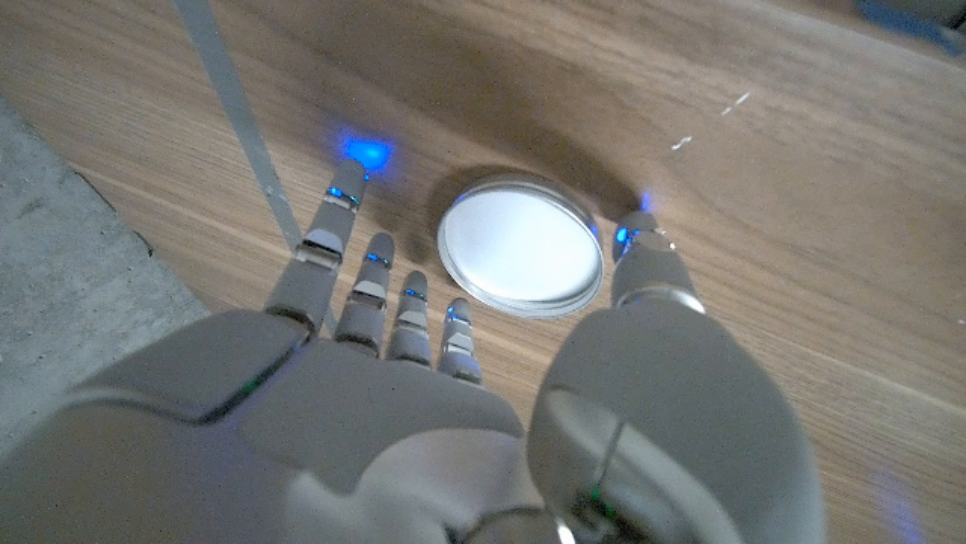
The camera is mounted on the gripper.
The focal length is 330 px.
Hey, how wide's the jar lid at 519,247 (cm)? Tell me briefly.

Approximately 8.1 cm.

